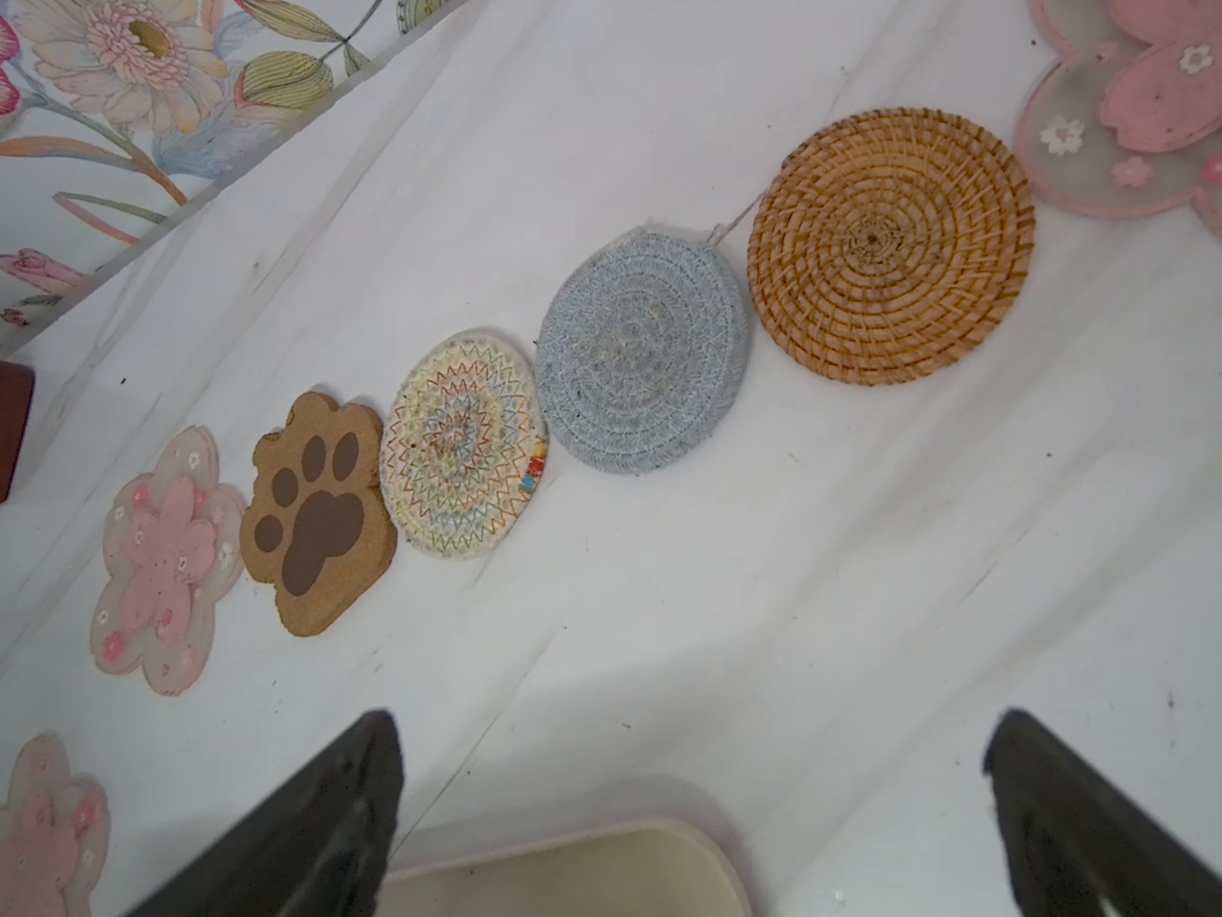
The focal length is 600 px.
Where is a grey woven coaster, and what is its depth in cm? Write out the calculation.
Location: (642, 338)
Edge pixels: (612, 471), (670, 238)
Size in the image = √((670 - 612)² + (471 - 238)²) = 240 px
Physical size ≈ 10.2 cm
Distance = focal length × physical size / size in the image = 600 × 10.2 / 240 = 25.5 cm
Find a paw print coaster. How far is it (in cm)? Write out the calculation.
Location: (315, 524)
Edge pixels: (299, 397), (330, 624)
Size in the image = √((330 - 299)² + (624 - 397)²) = 229 px
Physical size ≈ 12.5 cm
Distance = focal length × physical size / size in the image = 600 × 12.5 / 229 = 32.8 cm
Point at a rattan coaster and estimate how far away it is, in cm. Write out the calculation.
Location: (892, 230)
Edge pixels: (749, 246), (1032, 246)
Size in the image = 1032 - 749 = 283 px
Physical size ≈ 10.6 cm
Distance = focal length × physical size / size in the image = 600 × 10.6 / 283 = 22.5 cm
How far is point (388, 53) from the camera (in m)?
0.430
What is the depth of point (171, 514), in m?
0.397
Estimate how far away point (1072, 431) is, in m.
0.203
